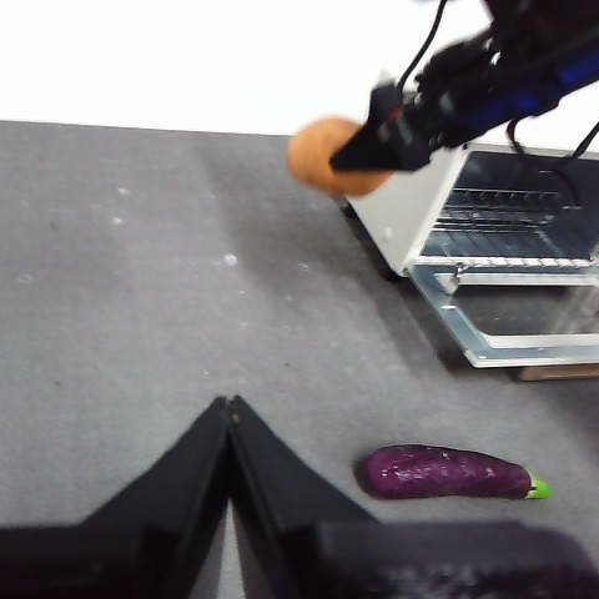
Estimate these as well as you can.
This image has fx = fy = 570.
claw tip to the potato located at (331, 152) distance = 401 mm
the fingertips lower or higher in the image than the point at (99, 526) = higher
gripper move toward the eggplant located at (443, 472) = right by 171 mm, down by 217 mm, forward by 273 mm
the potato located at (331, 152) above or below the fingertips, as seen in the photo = above
